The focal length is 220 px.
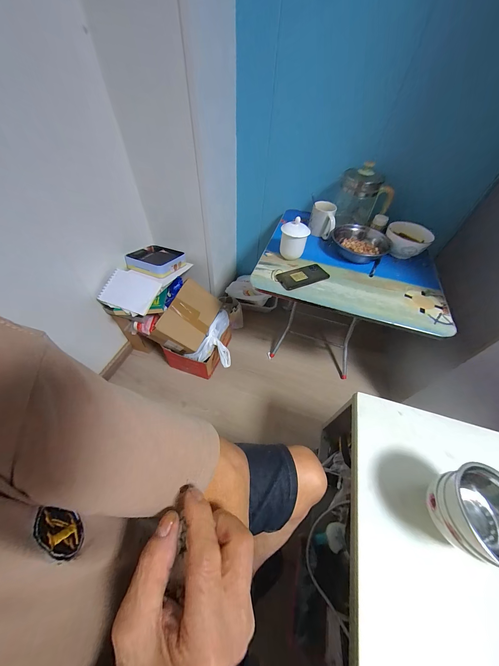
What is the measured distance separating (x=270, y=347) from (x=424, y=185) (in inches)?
33.64

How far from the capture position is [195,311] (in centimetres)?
89.0

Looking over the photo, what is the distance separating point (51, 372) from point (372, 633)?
2.094 ft

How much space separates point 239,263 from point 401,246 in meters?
0.762

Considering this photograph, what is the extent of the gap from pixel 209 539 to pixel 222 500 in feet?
0.187

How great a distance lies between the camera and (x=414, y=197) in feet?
2.735

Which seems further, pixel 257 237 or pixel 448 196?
pixel 257 237

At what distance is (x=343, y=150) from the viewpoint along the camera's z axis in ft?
2.268

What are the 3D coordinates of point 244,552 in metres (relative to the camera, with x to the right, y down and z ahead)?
(-0.004, 0.159, 0.160)

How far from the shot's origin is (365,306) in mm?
633

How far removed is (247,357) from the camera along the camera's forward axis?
1081 mm

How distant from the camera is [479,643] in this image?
1.102ft

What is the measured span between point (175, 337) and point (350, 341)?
765 mm

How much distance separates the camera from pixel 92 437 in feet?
0.481

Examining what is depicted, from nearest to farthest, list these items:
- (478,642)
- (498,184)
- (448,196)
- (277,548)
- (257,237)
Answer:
(478,642), (277,548), (498,184), (448,196), (257,237)

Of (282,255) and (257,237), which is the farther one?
(257,237)

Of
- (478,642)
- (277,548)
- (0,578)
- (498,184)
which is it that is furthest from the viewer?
(498,184)

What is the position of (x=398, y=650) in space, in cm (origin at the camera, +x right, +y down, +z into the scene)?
(24.1, 51.3, 35.7)

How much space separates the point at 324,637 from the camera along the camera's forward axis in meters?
0.480

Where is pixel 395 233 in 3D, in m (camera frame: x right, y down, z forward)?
(0.536, -0.365, 0.814)

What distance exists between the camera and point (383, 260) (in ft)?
2.544

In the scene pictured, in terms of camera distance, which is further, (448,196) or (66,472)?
(448,196)

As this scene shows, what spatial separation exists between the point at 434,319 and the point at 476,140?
0.553m
